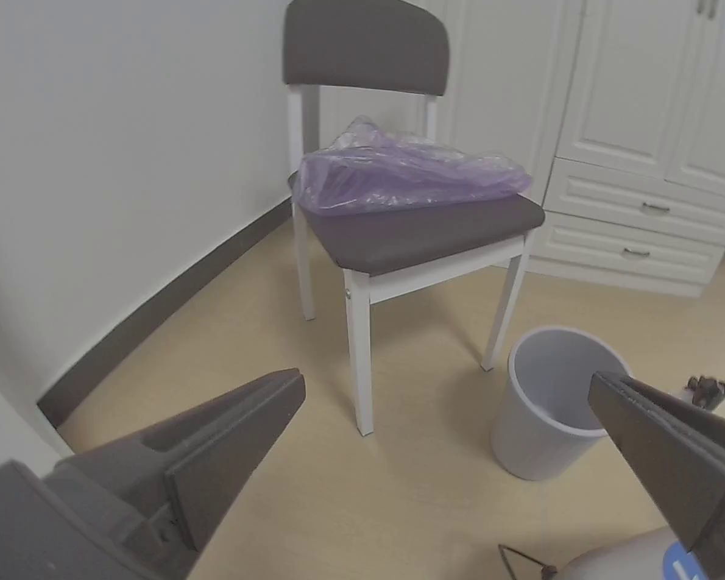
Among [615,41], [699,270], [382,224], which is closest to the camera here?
[382,224]

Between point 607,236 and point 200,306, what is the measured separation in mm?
1330

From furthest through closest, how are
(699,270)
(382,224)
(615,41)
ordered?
1. (699,270)
2. (615,41)
3. (382,224)

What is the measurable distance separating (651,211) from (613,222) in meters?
0.142

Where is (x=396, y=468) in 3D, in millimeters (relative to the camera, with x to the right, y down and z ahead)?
(51, 345, 587)

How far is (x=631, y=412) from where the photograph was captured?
0.199 feet

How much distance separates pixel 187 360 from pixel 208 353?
55 millimetres

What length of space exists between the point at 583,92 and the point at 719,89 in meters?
0.479

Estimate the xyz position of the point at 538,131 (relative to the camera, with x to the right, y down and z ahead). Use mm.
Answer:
(509, -459, 754)

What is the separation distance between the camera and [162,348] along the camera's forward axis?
0.812m

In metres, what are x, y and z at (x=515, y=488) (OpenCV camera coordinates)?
(0.262, 0.395, 0.522)

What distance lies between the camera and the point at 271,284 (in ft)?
3.393

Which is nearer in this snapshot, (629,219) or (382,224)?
(382,224)

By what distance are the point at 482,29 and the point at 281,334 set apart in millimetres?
1011

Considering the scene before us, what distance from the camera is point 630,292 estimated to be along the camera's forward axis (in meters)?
0.923

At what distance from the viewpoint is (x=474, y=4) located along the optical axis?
0.604 m

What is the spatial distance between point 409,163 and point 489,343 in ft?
1.555

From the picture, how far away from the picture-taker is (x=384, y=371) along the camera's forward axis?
2.525ft

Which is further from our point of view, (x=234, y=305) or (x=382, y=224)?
(x=234, y=305)

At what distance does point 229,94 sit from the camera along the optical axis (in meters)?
0.867

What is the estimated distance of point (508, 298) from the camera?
602mm

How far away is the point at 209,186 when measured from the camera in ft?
3.085
